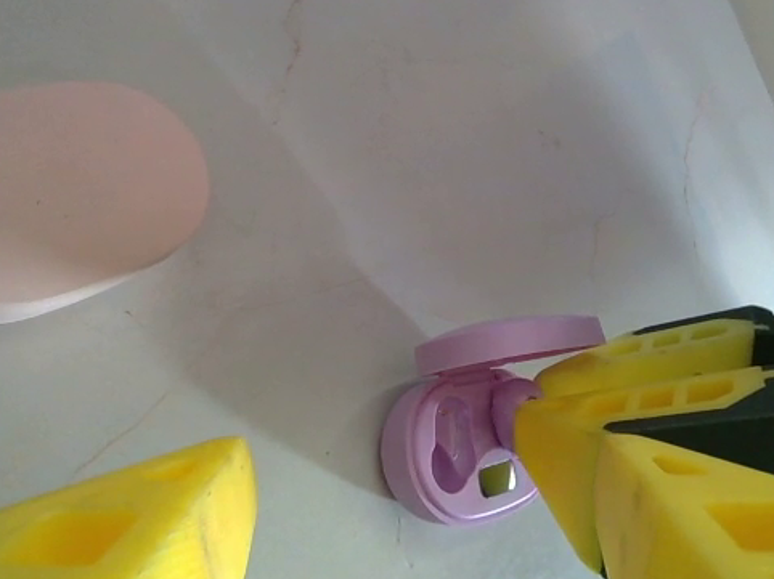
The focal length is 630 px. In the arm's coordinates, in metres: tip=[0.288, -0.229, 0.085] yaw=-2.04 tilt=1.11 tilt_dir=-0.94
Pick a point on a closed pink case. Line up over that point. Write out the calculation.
Closed pink case: pixel (45, 193)
Where the gripper would land: (210, 499)
Offset right in the picture ≈ -0.053 m
Offset up in the picture ≈ 0.046 m
Picture right, in the arm's axes = (cos(yaw), sin(yaw)) = (cos(-2.04), sin(-2.04)) = (-0.452, -0.892)
Picture up, in the arm's axes = (-sin(yaw), cos(yaw)) = (0.892, -0.452)
Move = offset right * picture right + offset up * picture up = -0.053 * (-0.452, -0.892) + 0.046 * (0.892, -0.452) = (0.065, 0.026) m
Target = tip + move = (0.288, -0.229) + (0.065, 0.026) = (0.353, -0.203) m
Distance to move = sqrt(0.065^2 + 0.026^2) = 0.070 m
Already lined up (within 0.02 m)? 0.070 >= 0.02, so no
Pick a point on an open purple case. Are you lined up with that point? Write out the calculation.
Open purple case: pixel (464, 448)
Where the gripper would land: (210, 499)
Offset right in the picture ≈ 0.064 m
Offset up in the picture ≈ 0.015 m
Picture right, in the arm's axes = (cos(yaw), sin(yaw)) = (cos(-2.04), sin(-2.04)) = (-0.452, -0.892)
Picture up, in the arm's axes = (-sin(yaw), cos(yaw)) = (0.892, -0.452)
Move = offset right * picture right + offset up * picture up = 0.064 * (-0.452, -0.892) + 0.015 * (0.892, -0.452) = (-0.016, -0.064) m
Target = tip + move = (0.288, -0.229) + (-0.016, -0.064) = (0.272, -0.293) m
Distance to move = sqrt((-0.016)^2 + (-0.064)^2) = 0.066 m
Lined up (within 0.02 m)? 0.066 >= 0.02, so no
